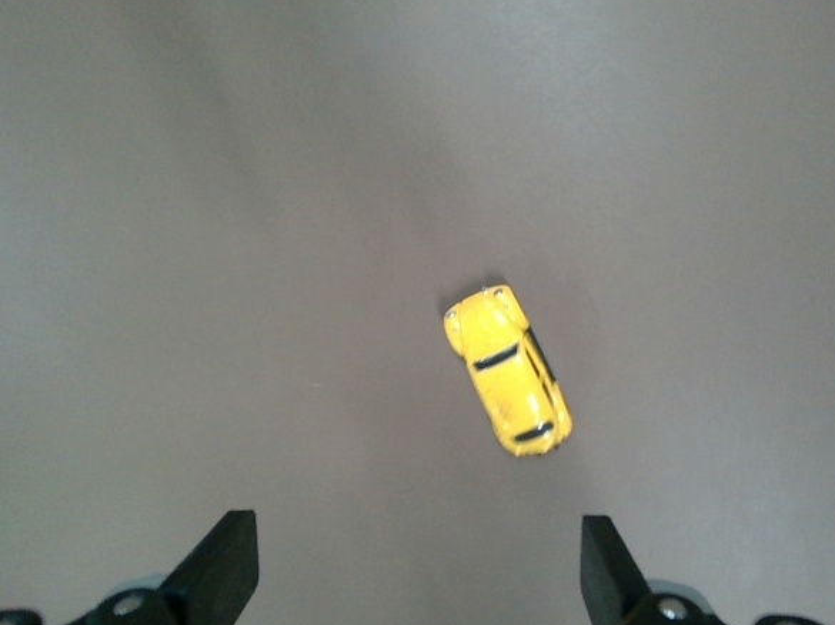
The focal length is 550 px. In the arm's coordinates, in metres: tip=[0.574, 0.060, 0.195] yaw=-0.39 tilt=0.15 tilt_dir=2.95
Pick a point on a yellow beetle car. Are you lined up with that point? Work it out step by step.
Yellow beetle car: at (487, 326)
Where the gripper would land: (478, 388)
Offset right in the image: about 0.005 m
Offset up in the image: about 0.036 m
Image right, in the arm's axes = (cos(yaw), sin(yaw)) = (cos(-0.39), sin(-0.39)) = (0.925, -0.380)
Image up, in the arm's axes = (-sin(yaw), cos(yaw)) = (0.380, 0.925)
Move = offset right * image right + offset up * image up = 0.005 * (0.925, -0.380) + 0.036 * (0.380, 0.925) = (0.018, 0.031) m
Goal = tip + move = (0.574, 0.060) + (0.018, 0.031) = (0.592, 0.091) m
Distance to move = sqrt(0.018^2 + 0.031^2) = 0.036 m
Lined up (within 0.02 m)? 0.036 >= 0.02, so no
